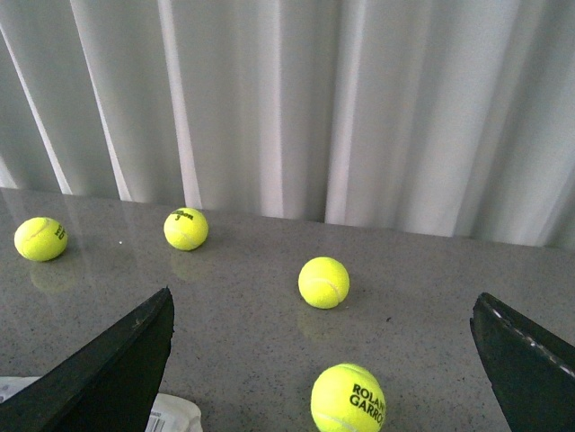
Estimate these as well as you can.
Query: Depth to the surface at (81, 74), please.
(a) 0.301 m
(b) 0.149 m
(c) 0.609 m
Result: (c) 0.609 m
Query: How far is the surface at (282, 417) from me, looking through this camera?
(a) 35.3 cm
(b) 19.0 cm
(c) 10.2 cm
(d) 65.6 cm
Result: (a) 35.3 cm
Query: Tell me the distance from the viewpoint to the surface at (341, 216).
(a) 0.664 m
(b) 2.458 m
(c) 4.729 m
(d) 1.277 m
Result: (a) 0.664 m
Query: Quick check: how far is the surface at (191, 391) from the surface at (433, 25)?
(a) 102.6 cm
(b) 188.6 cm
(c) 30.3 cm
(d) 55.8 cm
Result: (d) 55.8 cm
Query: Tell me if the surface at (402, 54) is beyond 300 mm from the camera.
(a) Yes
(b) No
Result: (a) Yes
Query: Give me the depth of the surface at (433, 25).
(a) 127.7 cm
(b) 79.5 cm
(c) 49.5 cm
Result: (c) 49.5 cm
